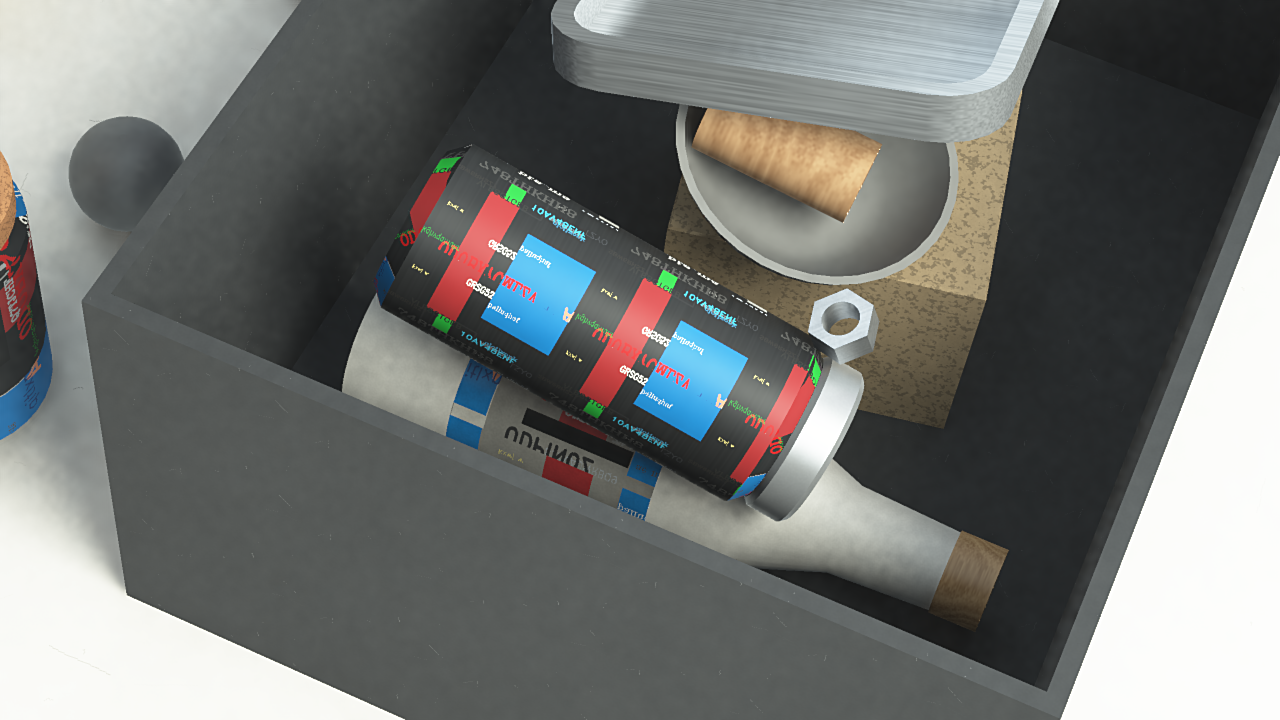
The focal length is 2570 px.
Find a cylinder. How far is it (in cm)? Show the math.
Location: (791, 156)
Edge pixels: (713, 109), (862, 183)
Size in the image = sqrt((862 - 713)^2 + (183 - 109)^2) = 166 px
Actual size ≈ 5.5 cm
Depth = focal length * actual size / size in the image = 2570 * 5.5 / 166 = 85.2 cm
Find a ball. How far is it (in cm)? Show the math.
Location: (122, 170)
Edge pixels: (85, 213), (152, 122)
Size in the image = sqrt((152 - 85)^2 + (213 - 122)^2) = 113 px
Actual size ≈ 4.1 cm
Depth = focal length * actual size / size in the image = 2570 * 4.1 / 113 = 93.2 cm
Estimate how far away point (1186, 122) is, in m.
1.04
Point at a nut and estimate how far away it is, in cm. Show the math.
Location: (836, 312)
Edge pixels: (811, 339), (876, 313)
Size in the image = sqrt((876 - 811)^2 + (339 - 313)^2) = 70 px
Actual size ≈ 2.2 cm
Depth = focal length * actual size / size in the image = 2570 * 2.2 / 70 = 80.8 cm
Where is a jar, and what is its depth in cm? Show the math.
Location: (618, 333)
Edge pixels: (408, 215), (833, 456)
Size in the image = sqrt((833 - 408)^2 + (456 - 215)^2) = 489 px
Actual size ≈ 15.2 cm
Depth = focal length * actual size / size in the image = 2570 * 15.2 / 489 = 79.9 cm
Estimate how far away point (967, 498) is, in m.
0.93
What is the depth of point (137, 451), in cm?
79.4
